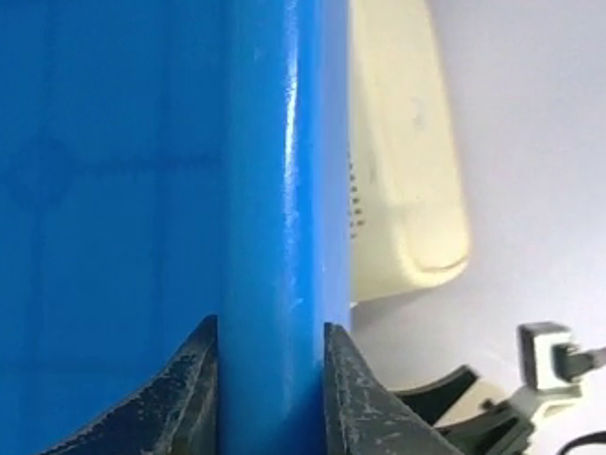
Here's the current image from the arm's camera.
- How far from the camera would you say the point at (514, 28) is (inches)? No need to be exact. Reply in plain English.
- The point at (514, 28) has a depth from the camera of 33 in.
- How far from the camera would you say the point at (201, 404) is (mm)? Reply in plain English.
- The distance from the camera to the point at (201, 404) is 97 mm.
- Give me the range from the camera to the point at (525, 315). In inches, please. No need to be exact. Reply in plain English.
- From the lens, the point at (525, 315) is about 33 in away.
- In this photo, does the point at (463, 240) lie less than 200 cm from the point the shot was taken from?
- yep
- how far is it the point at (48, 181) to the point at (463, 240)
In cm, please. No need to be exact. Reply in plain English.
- The point at (48, 181) and the point at (463, 240) sit about 59 cm from each other.
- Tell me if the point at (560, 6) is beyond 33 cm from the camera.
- yep
